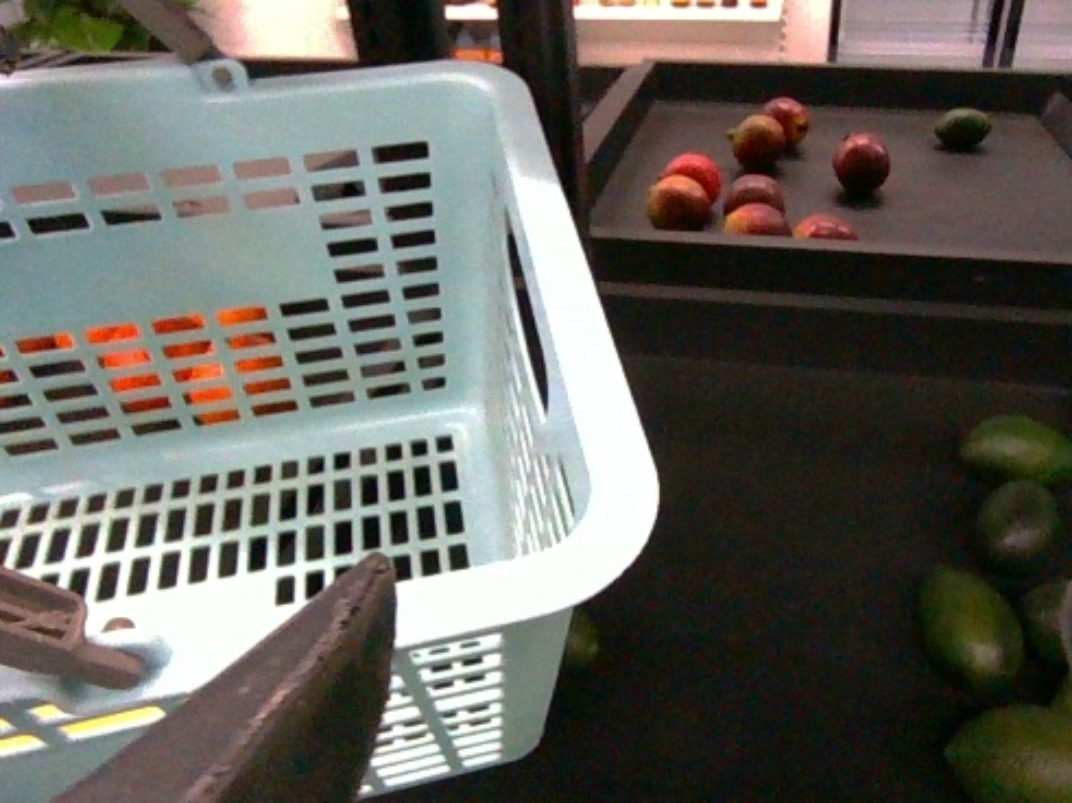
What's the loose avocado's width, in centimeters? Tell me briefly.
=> About 8.3 centimeters.
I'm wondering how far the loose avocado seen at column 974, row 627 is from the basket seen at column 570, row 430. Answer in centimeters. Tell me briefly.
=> They're about 39.0 centimeters apart.
